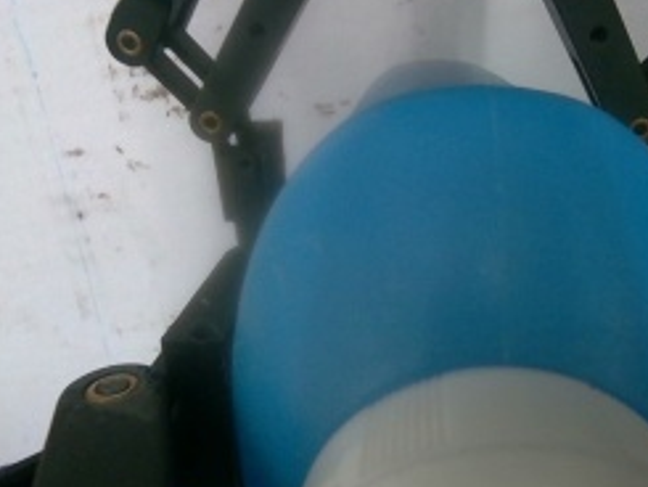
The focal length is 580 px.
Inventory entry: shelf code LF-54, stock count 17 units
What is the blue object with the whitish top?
A plastic bottle
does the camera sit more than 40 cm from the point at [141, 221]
no
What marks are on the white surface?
It has scattered small brownish specks and smudges.
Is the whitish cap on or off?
On
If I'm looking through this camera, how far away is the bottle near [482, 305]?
about 6.6 cm
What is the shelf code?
LF-54
